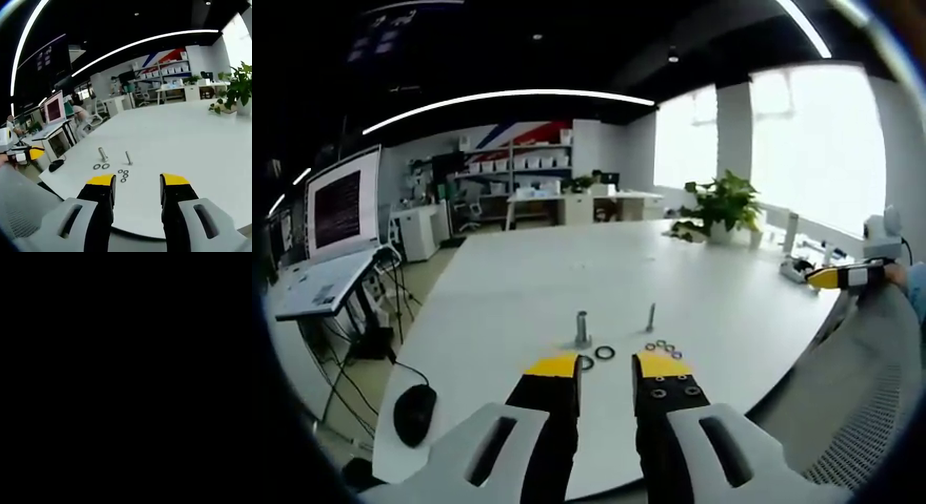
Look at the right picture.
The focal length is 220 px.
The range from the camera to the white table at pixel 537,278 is 0.61 m.
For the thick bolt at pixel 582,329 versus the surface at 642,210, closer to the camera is the thick bolt at pixel 582,329.
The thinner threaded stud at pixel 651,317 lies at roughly 0.41 m from the camera.
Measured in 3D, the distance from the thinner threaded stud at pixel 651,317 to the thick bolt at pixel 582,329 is 0.13 m.
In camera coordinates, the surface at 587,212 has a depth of 3.20 m.
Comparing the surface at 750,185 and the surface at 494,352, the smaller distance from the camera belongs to the surface at 494,352.
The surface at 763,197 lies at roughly 2.07 m from the camera.
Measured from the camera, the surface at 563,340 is 0.38 m away.
